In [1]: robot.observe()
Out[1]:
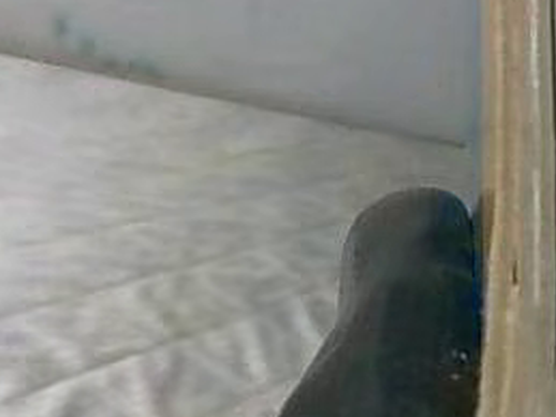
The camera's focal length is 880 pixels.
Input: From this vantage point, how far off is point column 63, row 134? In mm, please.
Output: 1151 mm
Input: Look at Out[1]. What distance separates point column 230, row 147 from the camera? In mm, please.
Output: 1229 mm
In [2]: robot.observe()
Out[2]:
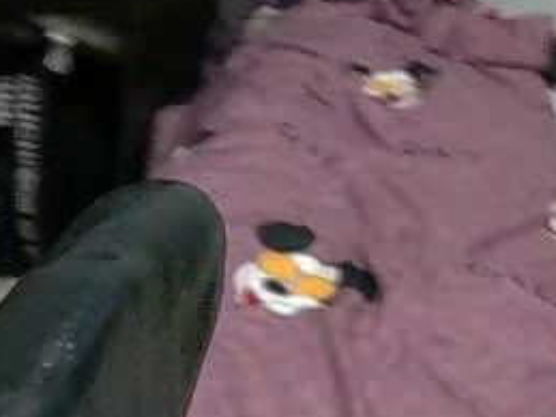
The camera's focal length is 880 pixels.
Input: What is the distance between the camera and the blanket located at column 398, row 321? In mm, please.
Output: 723 mm
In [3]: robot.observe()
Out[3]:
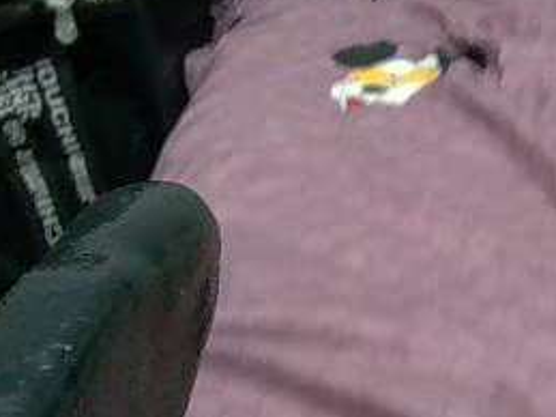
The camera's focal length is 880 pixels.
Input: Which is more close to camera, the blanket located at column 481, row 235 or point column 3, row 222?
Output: The blanket located at column 481, row 235
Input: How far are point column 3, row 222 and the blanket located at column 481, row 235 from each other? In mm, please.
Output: 889 mm
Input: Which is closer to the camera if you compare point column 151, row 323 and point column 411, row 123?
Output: Point column 151, row 323
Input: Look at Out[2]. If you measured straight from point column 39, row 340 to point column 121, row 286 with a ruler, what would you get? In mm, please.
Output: 9 mm
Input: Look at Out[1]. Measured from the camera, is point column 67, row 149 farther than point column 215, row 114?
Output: Nope
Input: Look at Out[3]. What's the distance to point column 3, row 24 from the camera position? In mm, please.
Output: 1109 mm
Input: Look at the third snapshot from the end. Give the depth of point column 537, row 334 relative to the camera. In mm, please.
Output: 59 mm
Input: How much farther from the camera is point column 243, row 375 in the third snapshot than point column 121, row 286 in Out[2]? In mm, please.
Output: 300 mm
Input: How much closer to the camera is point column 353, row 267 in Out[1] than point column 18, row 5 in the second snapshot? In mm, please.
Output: 1070 mm
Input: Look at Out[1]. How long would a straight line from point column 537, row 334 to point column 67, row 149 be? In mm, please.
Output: 1084 mm
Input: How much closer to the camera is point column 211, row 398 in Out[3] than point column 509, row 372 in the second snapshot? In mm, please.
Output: 308 mm
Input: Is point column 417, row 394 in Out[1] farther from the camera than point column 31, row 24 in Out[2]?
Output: Nope
